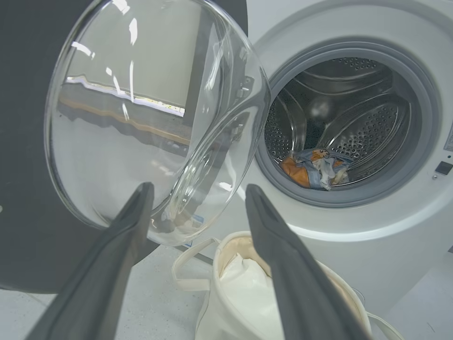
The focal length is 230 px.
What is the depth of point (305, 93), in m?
0.770
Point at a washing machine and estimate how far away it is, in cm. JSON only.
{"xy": [396, 63], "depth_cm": 38.6}
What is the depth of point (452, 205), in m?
0.421
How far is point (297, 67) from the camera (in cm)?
45.0
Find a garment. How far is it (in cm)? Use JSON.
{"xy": [316, 165], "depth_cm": 60.1}
